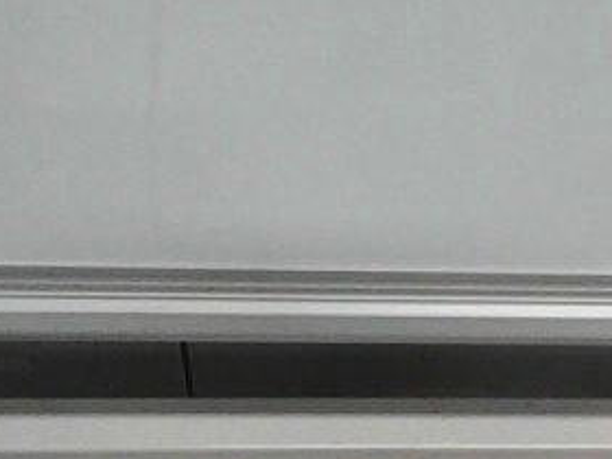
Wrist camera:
Input: Where along the depth axis is pixel (355, 256), counting from the camera? Tell me briefly.
Output: Close to 24.8 centimetres.
Input: I'd like the distance from the camera to pixel (250, 40). Tell me briefly.
Output: The camera is 22.1 centimetres from pixel (250, 40).
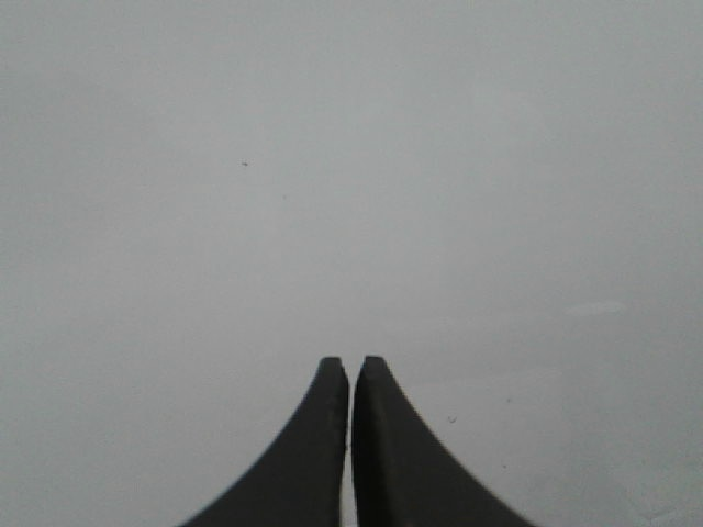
Input: Where along the depth axis is pixel (253, 298), counting from the camera? Tell me briefly.
Output: Close to 27.2 centimetres.
Input: I'd like the distance from the camera to pixel (219, 269). Tell me briefly.
Output: The camera is 27.3 centimetres from pixel (219, 269).
